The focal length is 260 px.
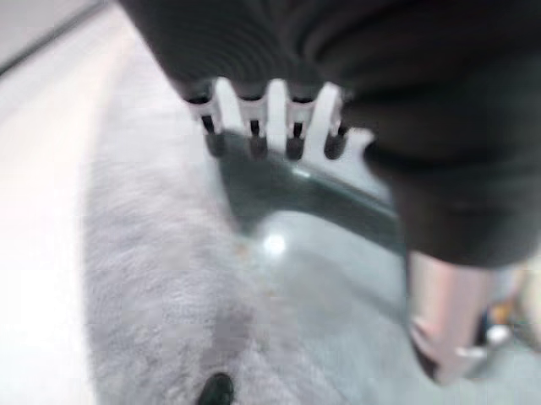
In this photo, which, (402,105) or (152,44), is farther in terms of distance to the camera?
(152,44)

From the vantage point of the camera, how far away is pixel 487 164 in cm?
4.6

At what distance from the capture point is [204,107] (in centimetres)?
13.8

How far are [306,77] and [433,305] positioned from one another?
78 mm

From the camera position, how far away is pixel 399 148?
0.055 metres

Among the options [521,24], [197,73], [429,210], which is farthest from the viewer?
[197,73]

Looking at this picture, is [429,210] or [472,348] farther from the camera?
[472,348]

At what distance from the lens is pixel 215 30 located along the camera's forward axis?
66 millimetres

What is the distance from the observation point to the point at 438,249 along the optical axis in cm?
6.3

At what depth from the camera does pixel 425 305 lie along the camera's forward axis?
79mm

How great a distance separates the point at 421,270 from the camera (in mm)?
71

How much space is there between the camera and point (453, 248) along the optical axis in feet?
0.199

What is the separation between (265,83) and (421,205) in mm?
62

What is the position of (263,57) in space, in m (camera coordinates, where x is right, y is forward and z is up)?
(-0.003, 0.073, 0.045)

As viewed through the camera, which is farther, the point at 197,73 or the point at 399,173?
the point at 197,73

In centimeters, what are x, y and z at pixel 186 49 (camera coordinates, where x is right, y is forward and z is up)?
(-2.4, 7.1, 4.6)

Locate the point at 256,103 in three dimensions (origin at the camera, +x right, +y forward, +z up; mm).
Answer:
(-8, 117, 51)

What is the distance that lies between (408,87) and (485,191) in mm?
24

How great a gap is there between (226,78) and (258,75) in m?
0.011

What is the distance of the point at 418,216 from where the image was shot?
0.060 meters

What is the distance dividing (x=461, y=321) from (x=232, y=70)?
0.315 ft

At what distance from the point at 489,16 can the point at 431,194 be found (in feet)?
0.098

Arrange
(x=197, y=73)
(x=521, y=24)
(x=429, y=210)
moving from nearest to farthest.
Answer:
(x=521, y=24)
(x=429, y=210)
(x=197, y=73)
